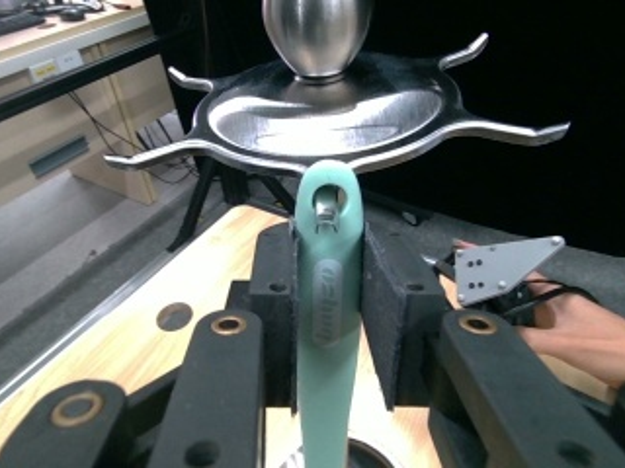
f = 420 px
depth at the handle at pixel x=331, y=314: 11.5 cm.
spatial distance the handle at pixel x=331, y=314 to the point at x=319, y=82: 6.9 cm.
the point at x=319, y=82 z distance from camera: 12.9 cm.
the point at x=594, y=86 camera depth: 113.6 cm.
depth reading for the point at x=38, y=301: 136.3 cm.
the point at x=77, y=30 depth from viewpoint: 128.3 cm.
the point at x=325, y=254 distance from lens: 10.5 cm.
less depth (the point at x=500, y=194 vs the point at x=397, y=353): The point at x=397, y=353.
